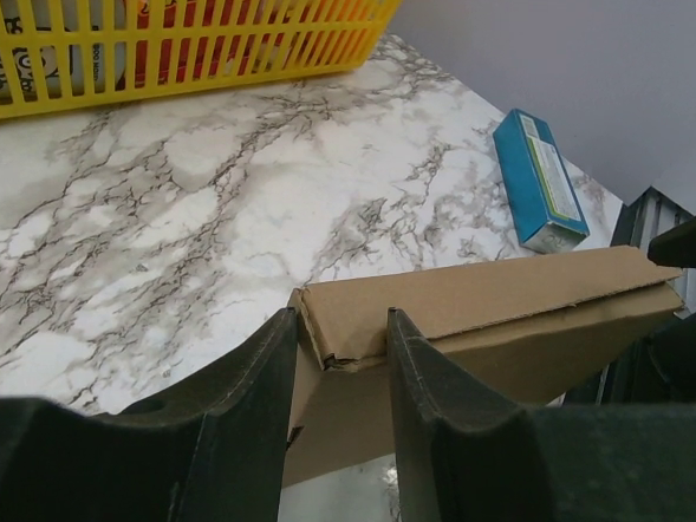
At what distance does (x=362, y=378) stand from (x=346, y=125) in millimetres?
345

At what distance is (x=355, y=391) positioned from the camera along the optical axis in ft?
0.52

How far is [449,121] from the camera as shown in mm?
532

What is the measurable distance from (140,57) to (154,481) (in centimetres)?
34.2

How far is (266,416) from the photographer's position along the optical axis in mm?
96

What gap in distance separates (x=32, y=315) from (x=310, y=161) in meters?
0.23

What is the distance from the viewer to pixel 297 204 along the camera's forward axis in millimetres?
361

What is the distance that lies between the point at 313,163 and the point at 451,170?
0.15 meters

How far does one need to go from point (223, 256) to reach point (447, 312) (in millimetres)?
187

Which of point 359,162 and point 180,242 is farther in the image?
point 359,162

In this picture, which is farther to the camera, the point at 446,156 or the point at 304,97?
the point at 446,156

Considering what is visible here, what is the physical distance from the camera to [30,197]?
28.3cm

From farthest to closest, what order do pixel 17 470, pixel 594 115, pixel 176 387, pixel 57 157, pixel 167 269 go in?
pixel 594 115, pixel 57 157, pixel 167 269, pixel 176 387, pixel 17 470

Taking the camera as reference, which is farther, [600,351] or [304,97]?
[304,97]

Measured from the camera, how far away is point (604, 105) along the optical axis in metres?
0.57

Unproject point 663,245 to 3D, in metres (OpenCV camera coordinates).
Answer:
(0.129, -0.007, 0.183)

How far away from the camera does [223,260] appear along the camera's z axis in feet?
1.00

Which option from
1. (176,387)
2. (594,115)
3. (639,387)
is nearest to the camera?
(176,387)

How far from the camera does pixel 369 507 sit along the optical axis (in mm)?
245

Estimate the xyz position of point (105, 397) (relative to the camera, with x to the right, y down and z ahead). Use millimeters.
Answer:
(-121, 68, 232)

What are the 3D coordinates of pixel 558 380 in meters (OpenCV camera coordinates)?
(0.121, 0.069, 0.261)

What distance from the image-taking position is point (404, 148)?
0.46m

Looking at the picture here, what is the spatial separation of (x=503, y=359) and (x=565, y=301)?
35 millimetres
